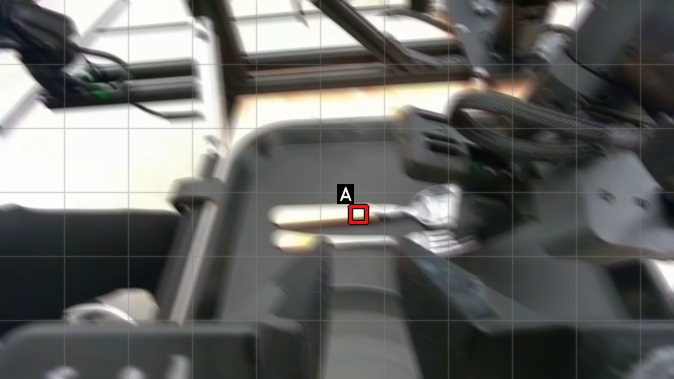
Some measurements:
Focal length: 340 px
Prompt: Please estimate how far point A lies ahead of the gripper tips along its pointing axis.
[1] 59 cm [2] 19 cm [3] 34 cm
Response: [2] 19 cm

